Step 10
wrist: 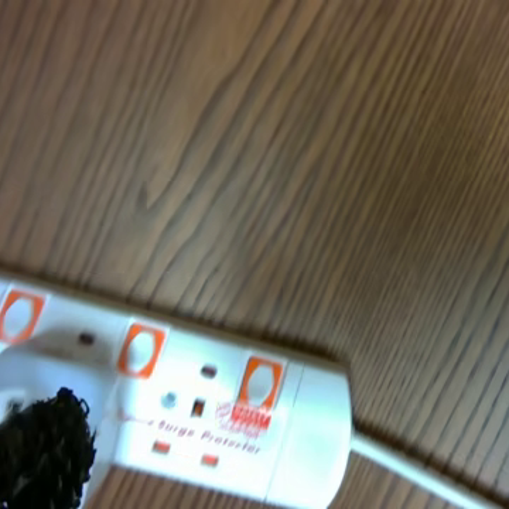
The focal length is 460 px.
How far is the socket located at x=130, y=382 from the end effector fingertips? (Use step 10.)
13.4 centimeters.

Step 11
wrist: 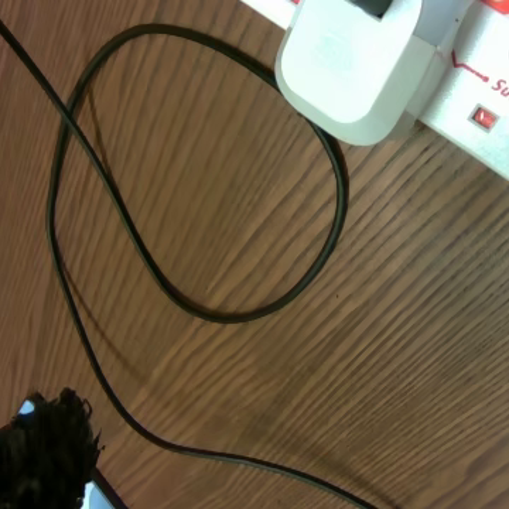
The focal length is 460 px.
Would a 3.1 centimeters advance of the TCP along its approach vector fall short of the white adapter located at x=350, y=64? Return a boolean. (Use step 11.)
True

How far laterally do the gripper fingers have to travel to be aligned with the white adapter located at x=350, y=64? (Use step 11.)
Right by 0.7 centimeters.

